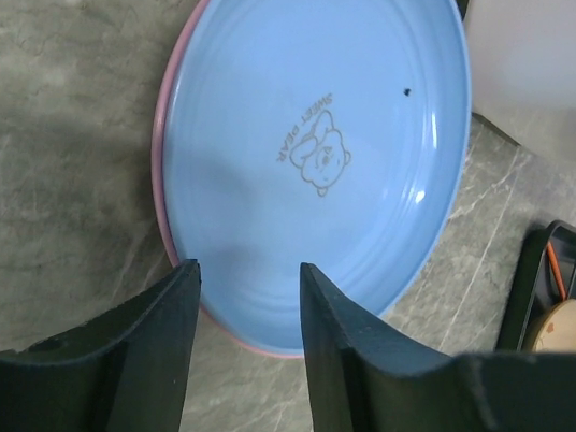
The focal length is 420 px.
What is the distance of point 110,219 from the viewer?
0.164m

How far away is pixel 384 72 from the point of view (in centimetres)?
23.2

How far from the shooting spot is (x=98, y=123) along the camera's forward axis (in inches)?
6.11

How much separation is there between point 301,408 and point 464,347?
0.715 ft

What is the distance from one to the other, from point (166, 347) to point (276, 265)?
0.371ft

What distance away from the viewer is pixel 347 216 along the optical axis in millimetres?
239

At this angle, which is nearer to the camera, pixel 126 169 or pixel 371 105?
pixel 126 169

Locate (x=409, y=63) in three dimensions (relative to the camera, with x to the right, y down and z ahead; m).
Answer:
(0.068, -0.085, 0.240)

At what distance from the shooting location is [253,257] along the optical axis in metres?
0.198

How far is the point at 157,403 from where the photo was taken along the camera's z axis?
0.092 metres

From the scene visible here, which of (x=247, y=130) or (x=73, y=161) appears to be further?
(x=247, y=130)

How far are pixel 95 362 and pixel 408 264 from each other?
0.744 ft

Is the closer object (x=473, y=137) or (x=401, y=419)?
(x=401, y=419)

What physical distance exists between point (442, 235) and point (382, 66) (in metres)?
0.166

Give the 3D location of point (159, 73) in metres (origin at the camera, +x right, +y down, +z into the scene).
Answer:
(-0.052, -0.058, 0.168)

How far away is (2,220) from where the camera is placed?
0.457 feet

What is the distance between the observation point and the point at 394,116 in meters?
0.246

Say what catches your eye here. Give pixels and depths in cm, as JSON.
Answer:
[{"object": "pink plate", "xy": [157, 156], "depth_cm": 15.1}]
